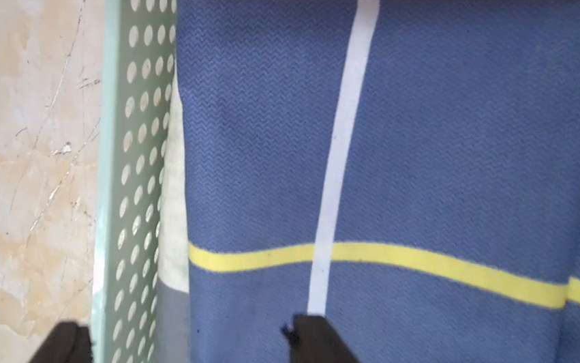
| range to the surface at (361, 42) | 7.0 inches. |
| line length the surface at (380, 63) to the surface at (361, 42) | 0.4 inches. |
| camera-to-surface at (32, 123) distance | 10.6 inches. |
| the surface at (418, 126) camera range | 7.7 inches. |
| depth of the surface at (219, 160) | 7.3 inches. |
